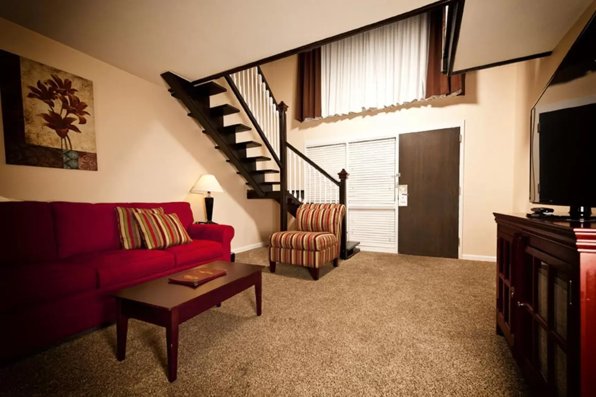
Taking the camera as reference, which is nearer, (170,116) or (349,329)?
(349,329)

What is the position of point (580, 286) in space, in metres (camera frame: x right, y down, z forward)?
(0.85, 0.27, 0.75)

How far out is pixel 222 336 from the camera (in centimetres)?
168

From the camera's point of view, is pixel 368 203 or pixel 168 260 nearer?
pixel 168 260

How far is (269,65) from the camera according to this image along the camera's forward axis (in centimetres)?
534

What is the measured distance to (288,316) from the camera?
6.43 ft

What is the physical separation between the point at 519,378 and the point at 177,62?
377 cm

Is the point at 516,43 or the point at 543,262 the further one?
the point at 516,43

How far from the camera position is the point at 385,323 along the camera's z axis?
1.85 metres

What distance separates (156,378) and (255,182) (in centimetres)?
305

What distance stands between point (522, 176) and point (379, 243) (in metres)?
2.10

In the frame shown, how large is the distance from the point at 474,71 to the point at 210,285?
14.1ft

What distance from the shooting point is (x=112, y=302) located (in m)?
1.82

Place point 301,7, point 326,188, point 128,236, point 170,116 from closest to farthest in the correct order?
1. point 301,7
2. point 128,236
3. point 170,116
4. point 326,188

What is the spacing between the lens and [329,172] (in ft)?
15.5

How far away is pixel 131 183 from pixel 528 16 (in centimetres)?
405

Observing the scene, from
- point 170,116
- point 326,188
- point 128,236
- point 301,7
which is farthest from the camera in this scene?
point 326,188

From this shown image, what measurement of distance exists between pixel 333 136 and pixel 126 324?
161 inches

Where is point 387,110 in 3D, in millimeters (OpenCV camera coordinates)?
(1483, -1461, 4188)

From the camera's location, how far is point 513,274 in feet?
4.51

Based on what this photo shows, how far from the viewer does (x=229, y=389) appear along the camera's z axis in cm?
121

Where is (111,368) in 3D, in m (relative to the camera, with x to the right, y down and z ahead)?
(-1.02, 0.93, 1.38)

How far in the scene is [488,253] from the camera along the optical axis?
11.8 feet
